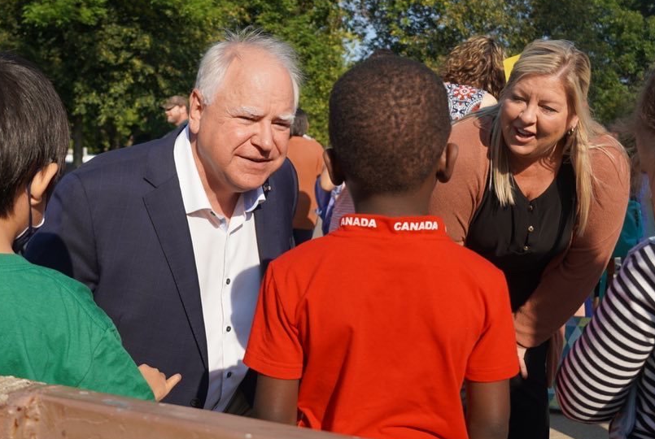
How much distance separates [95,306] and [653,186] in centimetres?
115

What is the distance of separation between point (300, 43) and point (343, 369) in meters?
23.6

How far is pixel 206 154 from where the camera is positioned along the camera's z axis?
104 inches

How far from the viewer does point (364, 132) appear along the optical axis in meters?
1.85

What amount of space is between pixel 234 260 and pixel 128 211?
378 millimetres

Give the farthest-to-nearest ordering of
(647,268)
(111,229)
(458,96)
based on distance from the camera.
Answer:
(458,96) → (111,229) → (647,268)

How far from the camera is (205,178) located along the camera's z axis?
2.71 meters

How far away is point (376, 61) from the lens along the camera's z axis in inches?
77.1

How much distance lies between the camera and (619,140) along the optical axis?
11.1 feet

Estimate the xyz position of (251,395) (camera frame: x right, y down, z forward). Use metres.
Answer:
(-0.24, 0.55, 2.78)

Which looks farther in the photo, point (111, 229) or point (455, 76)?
point (455, 76)

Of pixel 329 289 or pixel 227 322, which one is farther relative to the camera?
pixel 227 322

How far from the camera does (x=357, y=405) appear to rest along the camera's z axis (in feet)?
5.88

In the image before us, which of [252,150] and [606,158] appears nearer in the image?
[252,150]

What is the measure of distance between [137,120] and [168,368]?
19847 millimetres

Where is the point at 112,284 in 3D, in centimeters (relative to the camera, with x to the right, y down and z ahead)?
(-61, 18, 252)

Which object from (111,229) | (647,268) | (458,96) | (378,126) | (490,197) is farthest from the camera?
(458,96)

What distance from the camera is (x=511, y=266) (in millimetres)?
3167

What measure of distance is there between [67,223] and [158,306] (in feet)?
1.12

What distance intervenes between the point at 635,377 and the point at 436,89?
725mm

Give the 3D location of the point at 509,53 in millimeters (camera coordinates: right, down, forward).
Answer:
(5334, -4870, 25812)

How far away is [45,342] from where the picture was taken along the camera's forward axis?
5.52 ft

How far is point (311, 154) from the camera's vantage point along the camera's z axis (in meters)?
7.11
